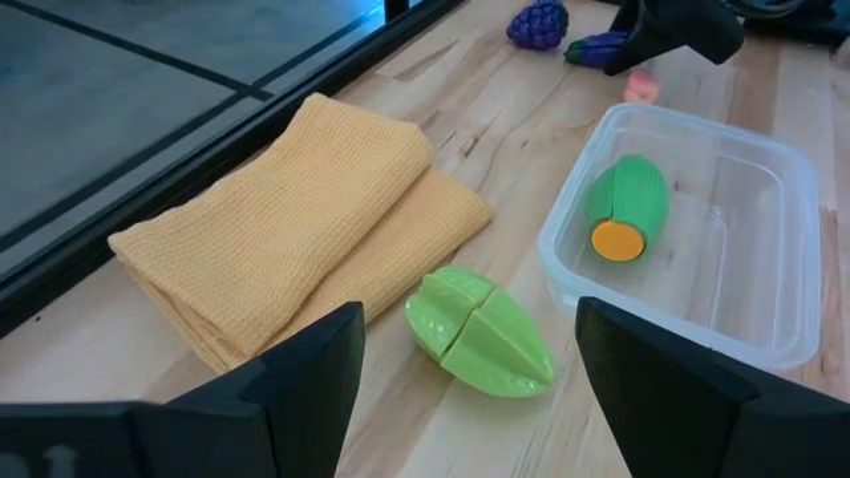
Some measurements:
In gripper-forward terms, how far away is the green pod at <476, 332> from the tips in millimeters?
=> Around 78 millimeters
Do we move right or left to line up with the green pod at <476, 332>?
=> Right
